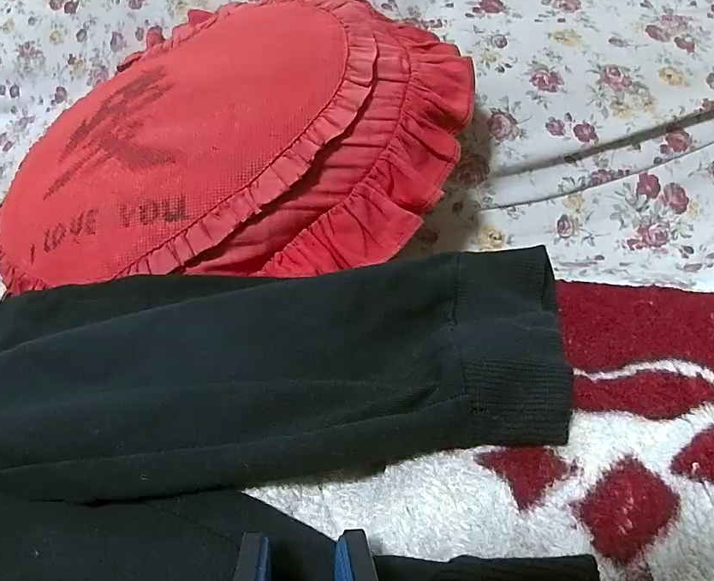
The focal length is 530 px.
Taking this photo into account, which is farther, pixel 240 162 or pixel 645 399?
pixel 240 162

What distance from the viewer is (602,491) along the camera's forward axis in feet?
0.402

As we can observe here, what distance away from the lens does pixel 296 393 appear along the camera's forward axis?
154 mm

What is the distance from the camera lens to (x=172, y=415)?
15.2cm

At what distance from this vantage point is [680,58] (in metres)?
0.399

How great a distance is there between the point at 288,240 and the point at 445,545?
0.233m

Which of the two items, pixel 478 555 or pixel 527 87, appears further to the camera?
pixel 527 87

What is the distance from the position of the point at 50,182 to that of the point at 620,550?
42.6 cm

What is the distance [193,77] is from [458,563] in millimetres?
376

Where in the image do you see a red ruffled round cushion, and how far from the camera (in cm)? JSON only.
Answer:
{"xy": [239, 135], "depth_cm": 33.1}

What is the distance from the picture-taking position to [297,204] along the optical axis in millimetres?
318

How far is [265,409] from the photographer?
0.496ft

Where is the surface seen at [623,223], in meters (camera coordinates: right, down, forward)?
(0.221, -0.067, 0.400)

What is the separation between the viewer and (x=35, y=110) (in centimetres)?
60.9

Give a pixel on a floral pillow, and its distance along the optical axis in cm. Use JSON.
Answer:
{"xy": [588, 8], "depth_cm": 44.5}

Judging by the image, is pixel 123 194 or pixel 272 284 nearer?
pixel 272 284

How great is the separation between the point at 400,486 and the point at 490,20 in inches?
18.50

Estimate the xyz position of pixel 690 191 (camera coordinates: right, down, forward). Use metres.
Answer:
(0.285, -0.102, 0.385)

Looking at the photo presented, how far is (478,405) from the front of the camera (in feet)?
0.477
